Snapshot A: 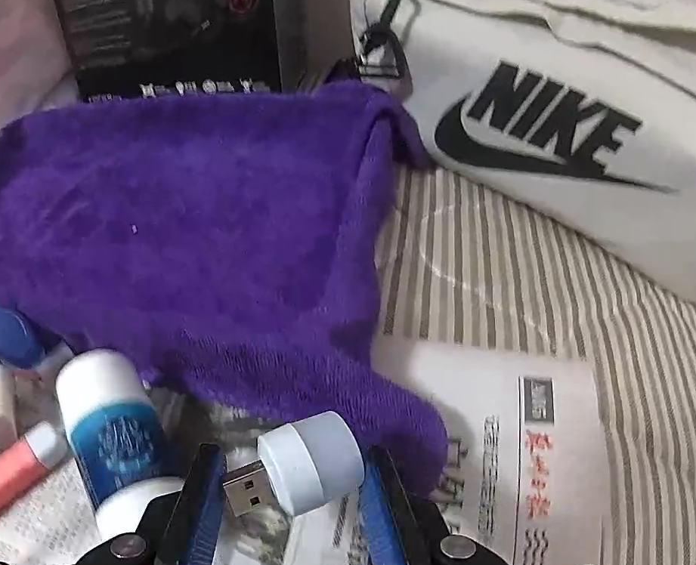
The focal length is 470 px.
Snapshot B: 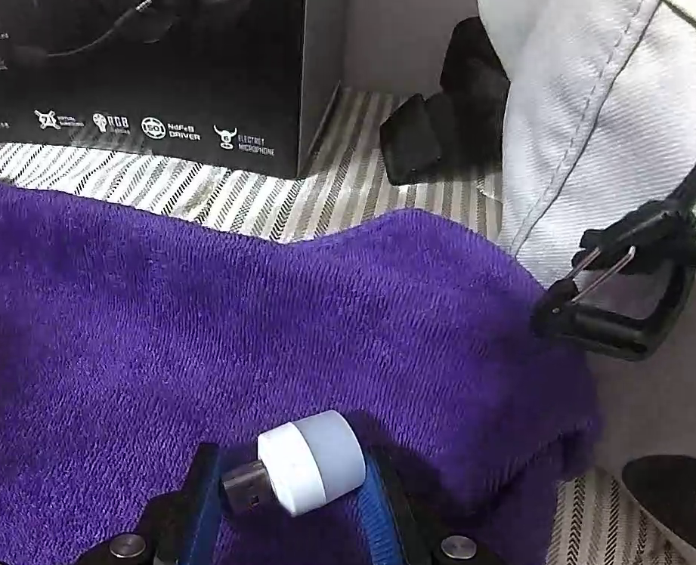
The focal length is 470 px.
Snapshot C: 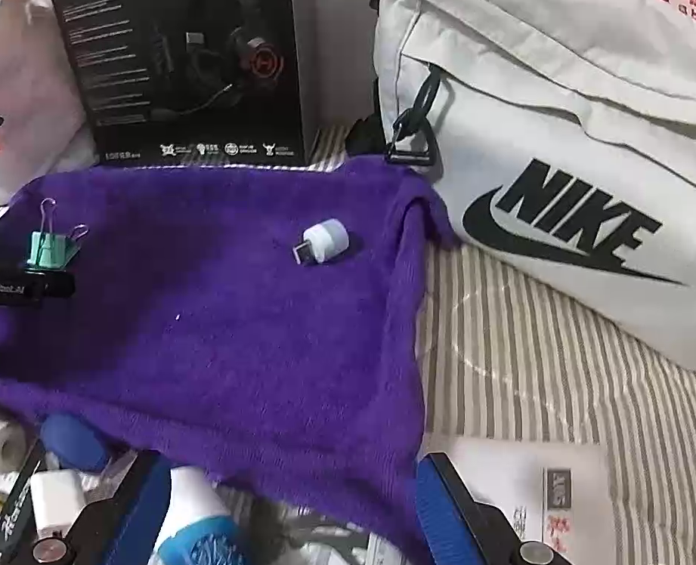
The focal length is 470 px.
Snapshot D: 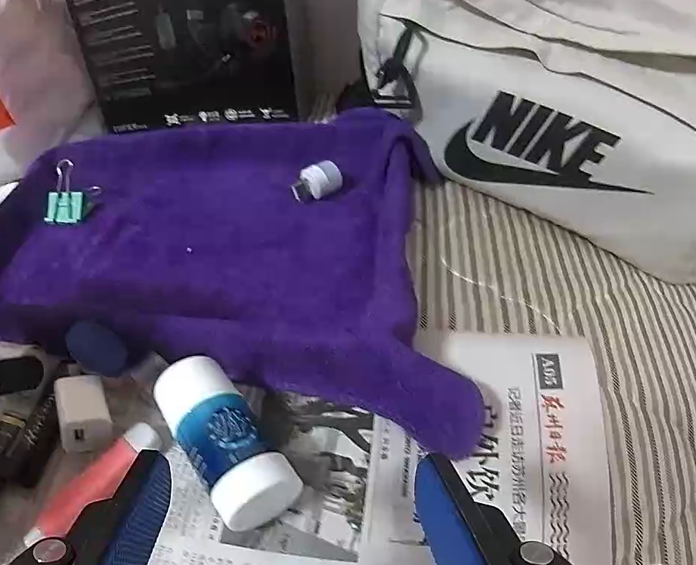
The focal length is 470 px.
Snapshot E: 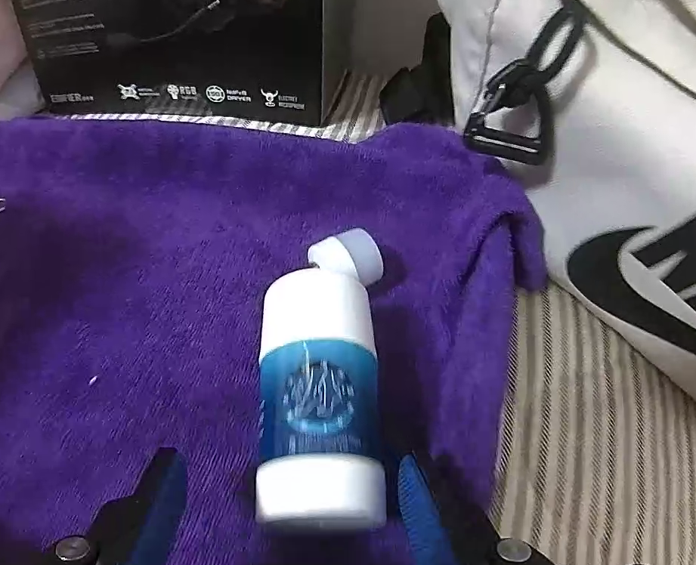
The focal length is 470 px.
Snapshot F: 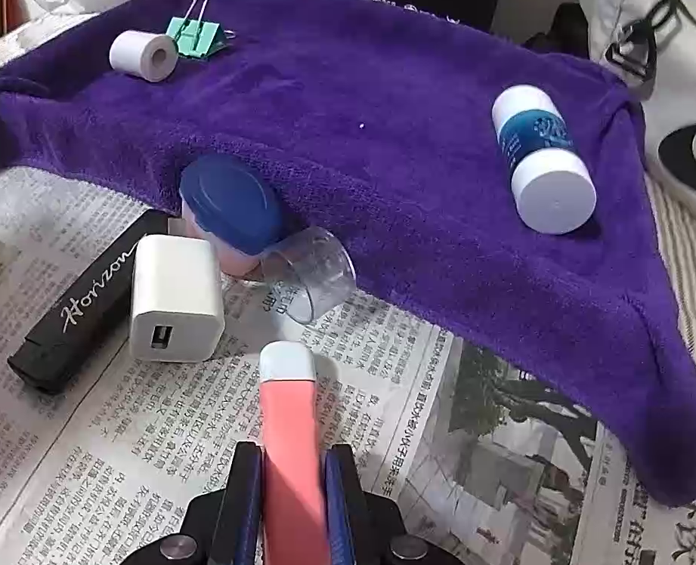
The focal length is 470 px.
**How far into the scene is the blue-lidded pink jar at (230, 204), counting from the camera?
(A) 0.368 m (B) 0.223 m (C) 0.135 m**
C

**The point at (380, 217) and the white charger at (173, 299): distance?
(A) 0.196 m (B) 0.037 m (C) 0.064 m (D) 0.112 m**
C

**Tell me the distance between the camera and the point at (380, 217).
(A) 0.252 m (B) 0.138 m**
B

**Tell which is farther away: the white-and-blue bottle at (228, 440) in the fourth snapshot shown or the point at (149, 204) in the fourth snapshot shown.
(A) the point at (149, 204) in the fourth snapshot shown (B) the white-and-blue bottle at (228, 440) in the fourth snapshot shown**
A

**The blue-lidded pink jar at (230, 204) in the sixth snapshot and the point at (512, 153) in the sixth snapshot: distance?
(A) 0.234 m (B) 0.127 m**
B

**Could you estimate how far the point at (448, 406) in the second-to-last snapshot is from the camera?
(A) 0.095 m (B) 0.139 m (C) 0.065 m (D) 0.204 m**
B

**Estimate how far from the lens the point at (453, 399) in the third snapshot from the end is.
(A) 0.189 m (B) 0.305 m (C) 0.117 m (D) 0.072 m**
A

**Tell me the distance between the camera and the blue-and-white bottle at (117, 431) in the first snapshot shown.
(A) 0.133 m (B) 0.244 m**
A

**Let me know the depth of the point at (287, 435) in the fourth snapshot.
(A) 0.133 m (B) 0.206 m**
B

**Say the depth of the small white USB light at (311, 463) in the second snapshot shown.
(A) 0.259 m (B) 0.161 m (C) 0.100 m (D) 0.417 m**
C

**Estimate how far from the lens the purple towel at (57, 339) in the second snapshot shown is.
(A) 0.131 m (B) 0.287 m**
A

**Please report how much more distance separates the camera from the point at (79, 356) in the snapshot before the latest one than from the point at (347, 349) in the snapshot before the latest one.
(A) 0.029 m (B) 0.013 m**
A

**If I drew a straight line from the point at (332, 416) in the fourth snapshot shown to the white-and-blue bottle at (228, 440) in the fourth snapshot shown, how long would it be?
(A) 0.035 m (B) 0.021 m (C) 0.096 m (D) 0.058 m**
D

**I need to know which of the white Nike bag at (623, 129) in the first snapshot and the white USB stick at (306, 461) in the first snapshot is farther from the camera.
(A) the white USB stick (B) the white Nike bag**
B

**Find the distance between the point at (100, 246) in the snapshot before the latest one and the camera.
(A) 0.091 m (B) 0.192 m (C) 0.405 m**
B

